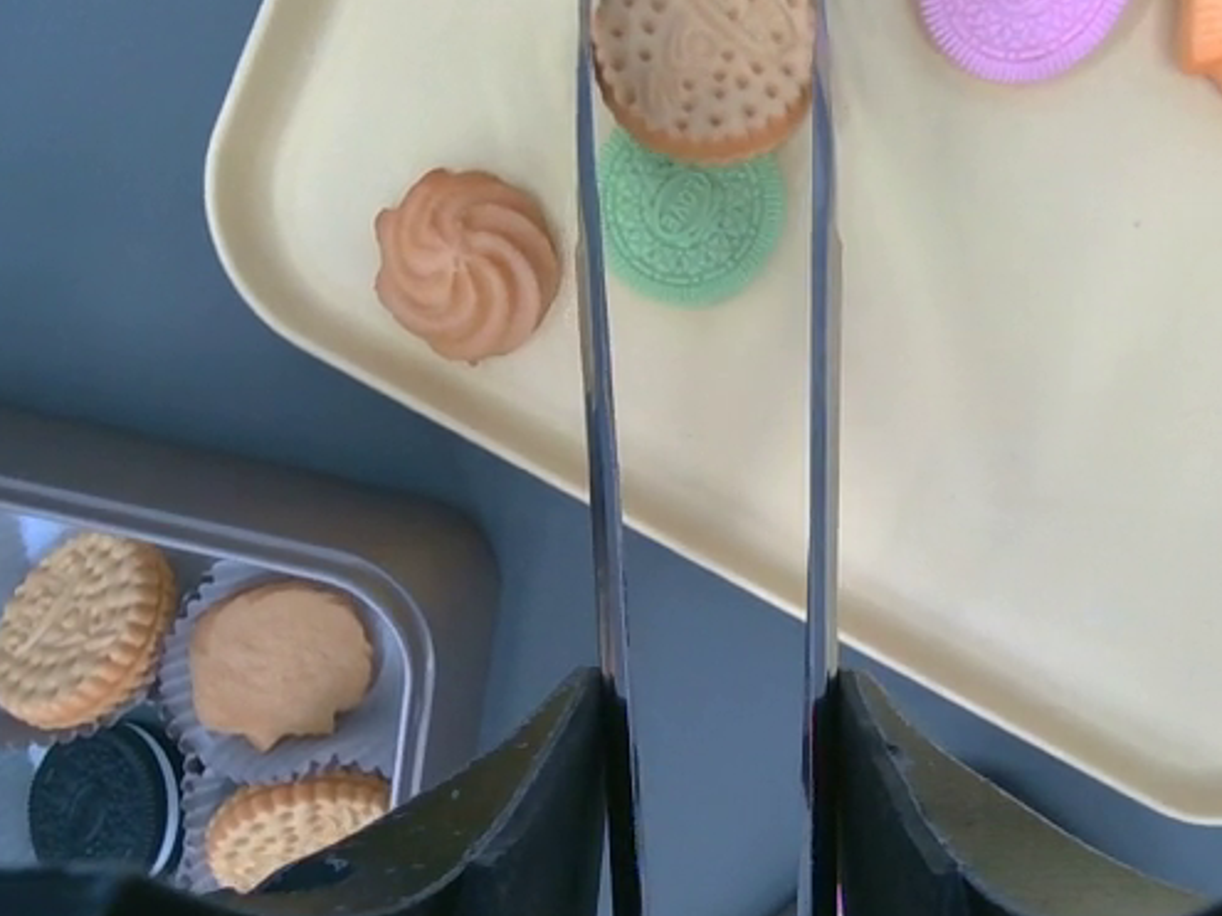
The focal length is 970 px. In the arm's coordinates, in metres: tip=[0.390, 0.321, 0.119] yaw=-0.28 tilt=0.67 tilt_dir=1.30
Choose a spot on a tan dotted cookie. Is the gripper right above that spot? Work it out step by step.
Tan dotted cookie: at (699, 50)
Where the gripper would land: (732, 566)
Error right in the image ~ -0.007 m
Error up in the image ~ 0.110 m
Image right, in the arm's axes = (cos(yaw), sin(yaw)) = (cos(-0.28), sin(-0.28)) = (0.961, -0.276)
Image up, in the arm's axes = (-sin(yaw), cos(yaw)) = (0.276, 0.961)
Move = error right * image right + error up * image up = -0.007 * (0.961, -0.276) + 0.110 * (0.276, 0.961) = (0.024, 0.108) m
New position = tip + move = (0.390, 0.321) + (0.024, 0.108) = (0.414, 0.429) m
Distance to move = sqrt(0.024**2 + 0.108**2) = 0.111 m
Lined up (within 0.02 m)? 0.111 >= 0.02, so no
